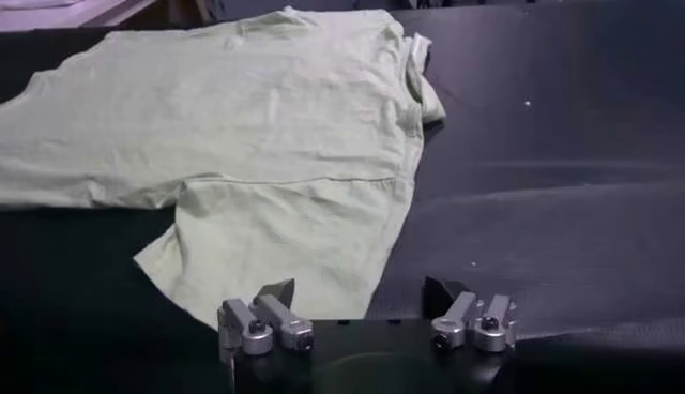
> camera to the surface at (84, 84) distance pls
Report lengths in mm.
478 mm
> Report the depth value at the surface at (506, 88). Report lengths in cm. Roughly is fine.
39 cm
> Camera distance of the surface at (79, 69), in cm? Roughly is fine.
51 cm
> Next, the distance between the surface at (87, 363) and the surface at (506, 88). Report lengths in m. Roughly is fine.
0.44 m
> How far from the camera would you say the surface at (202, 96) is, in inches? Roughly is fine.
17 in
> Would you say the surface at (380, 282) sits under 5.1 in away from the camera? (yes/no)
no
